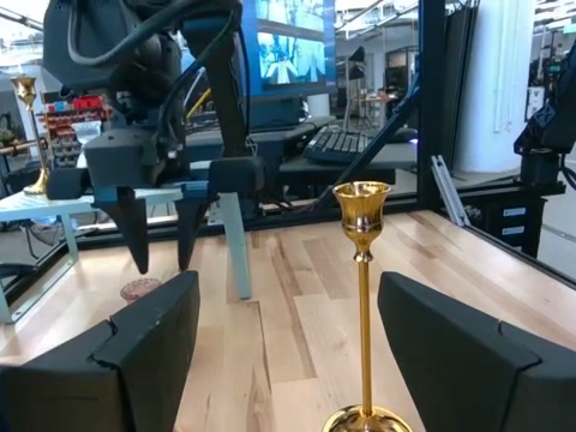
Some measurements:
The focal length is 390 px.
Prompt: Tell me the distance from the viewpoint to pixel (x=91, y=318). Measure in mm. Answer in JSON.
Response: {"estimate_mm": 505}

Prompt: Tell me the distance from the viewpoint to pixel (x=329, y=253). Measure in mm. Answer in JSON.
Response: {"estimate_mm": 663}

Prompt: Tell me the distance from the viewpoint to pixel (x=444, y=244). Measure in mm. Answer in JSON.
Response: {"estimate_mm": 649}

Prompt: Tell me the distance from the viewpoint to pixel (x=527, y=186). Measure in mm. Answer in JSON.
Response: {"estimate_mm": 855}

